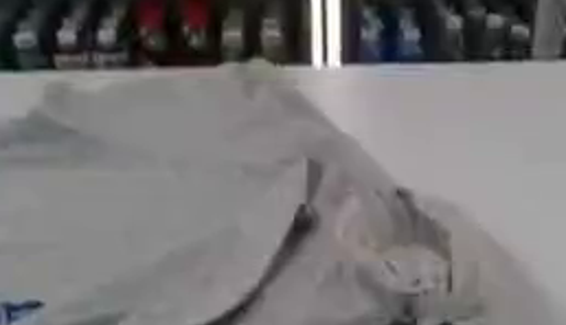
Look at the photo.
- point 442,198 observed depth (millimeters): 419
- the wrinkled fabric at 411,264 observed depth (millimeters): 350
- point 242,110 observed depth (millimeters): 529
